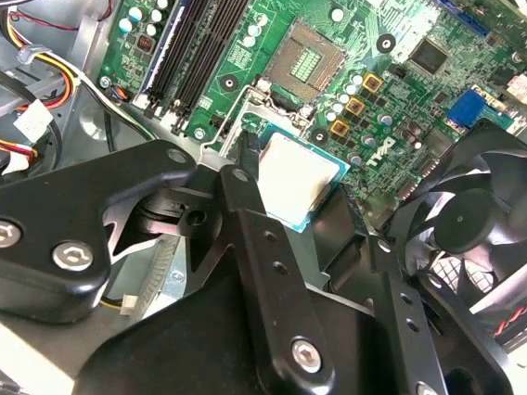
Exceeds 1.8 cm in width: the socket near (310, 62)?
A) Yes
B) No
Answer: A
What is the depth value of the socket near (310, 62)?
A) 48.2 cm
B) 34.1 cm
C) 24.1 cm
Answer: C
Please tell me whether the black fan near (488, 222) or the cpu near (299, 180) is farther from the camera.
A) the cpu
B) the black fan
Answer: B
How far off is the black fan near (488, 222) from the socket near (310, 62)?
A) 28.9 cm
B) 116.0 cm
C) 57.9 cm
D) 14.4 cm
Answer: D
